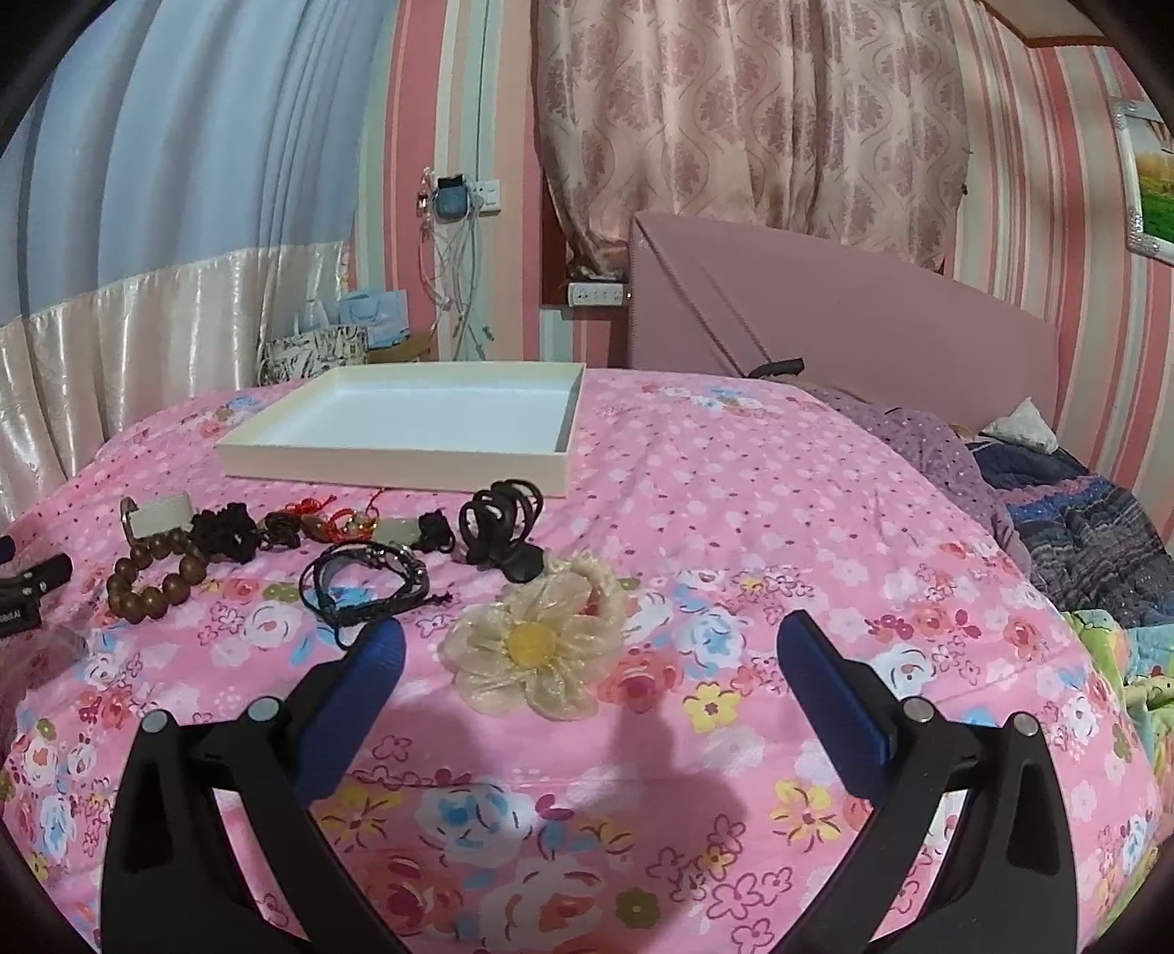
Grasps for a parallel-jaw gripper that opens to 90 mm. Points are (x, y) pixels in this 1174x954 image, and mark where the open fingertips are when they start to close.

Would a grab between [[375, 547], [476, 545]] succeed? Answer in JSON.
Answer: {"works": false, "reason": "finger_hits_object"}

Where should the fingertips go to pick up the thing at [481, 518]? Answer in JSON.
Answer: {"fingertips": [[457, 561], [546, 514]]}

